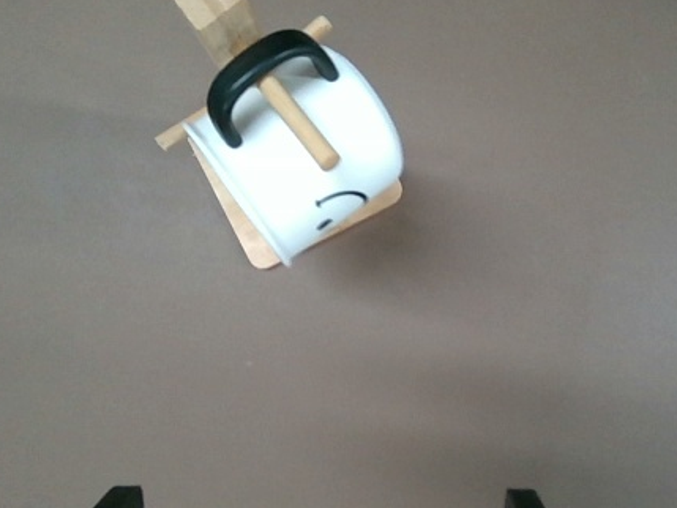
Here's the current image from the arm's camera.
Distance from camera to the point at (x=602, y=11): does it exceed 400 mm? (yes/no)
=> Yes.
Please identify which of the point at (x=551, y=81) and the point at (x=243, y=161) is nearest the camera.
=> The point at (x=243, y=161).
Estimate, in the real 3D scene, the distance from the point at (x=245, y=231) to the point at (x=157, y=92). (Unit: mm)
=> 164 mm.
